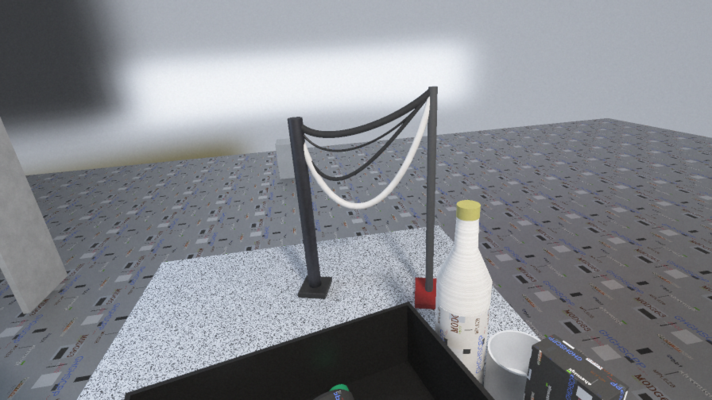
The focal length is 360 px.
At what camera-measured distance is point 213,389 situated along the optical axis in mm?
486

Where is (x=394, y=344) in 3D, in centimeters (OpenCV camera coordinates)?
(6.3, 23.7, 58.9)

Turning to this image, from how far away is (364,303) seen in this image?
2.518 ft

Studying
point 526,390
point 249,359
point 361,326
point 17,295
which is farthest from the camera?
point 17,295

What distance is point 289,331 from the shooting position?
703 mm

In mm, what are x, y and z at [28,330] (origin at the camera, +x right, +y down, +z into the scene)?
(-1567, 625, 1724)

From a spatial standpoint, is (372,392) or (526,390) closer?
(526,390)

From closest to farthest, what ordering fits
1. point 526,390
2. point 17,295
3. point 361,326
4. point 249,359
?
point 526,390, point 249,359, point 361,326, point 17,295

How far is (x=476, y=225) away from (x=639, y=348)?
1.45m

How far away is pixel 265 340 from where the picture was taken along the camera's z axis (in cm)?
68.5

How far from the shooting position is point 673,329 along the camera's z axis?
58.50 inches

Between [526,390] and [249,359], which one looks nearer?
[526,390]

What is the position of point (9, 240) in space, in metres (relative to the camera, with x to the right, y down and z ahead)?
(-1.701, 0.201, 1.769)

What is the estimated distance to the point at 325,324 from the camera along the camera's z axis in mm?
716

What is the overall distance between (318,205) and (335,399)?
254.5 cm

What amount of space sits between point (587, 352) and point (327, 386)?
130.1 cm

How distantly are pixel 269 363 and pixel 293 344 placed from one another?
0.04 meters

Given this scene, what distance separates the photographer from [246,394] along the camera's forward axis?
51.0 cm

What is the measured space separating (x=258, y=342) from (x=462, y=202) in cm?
46.6

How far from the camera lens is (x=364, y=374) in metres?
0.58

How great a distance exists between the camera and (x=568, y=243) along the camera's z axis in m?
2.17

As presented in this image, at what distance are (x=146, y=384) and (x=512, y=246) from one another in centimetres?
203.3
